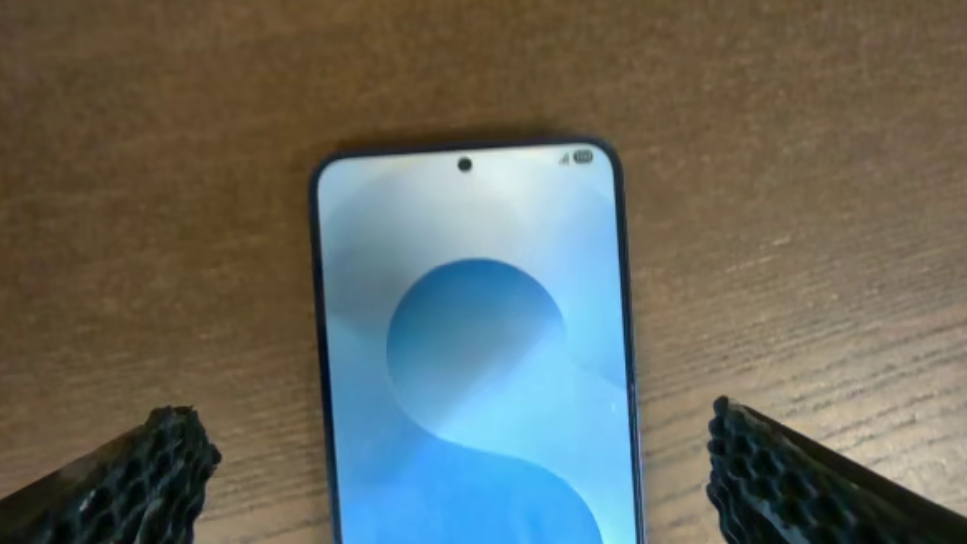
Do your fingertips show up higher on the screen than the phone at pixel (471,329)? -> No.
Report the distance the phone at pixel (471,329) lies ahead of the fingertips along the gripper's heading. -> 35 mm in the pointing direction.
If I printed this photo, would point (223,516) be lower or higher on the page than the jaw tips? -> In the photo, point (223,516) appears lower than the jaw tips.
